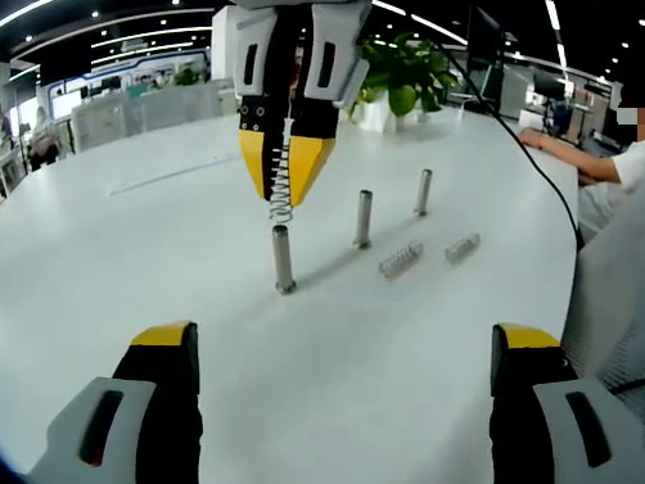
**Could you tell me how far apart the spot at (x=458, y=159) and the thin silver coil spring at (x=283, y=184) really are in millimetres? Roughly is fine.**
505 mm

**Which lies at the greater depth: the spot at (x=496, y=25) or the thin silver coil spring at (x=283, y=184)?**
the spot at (x=496, y=25)

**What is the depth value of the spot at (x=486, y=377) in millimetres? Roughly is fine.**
142 mm

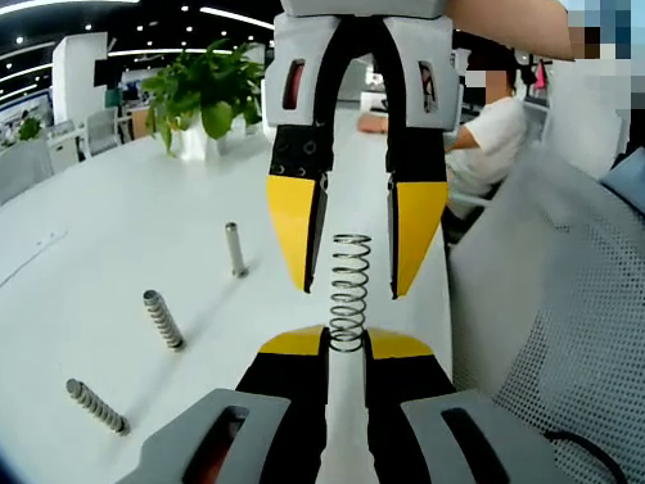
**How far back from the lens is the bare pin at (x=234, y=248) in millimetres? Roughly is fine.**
254 mm

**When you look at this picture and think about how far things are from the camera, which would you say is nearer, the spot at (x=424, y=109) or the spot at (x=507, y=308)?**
the spot at (x=424, y=109)

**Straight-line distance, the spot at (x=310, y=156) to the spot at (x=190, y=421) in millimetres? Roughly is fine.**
100 mm

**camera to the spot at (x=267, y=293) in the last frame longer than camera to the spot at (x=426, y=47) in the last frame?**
yes

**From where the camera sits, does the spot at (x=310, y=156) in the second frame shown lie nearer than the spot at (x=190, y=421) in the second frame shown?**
no

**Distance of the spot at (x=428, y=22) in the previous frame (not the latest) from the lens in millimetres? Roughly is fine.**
3822 mm

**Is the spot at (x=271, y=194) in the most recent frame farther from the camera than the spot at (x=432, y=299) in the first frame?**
no

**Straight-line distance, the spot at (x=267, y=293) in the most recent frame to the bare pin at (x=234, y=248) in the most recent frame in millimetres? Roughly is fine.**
53 mm

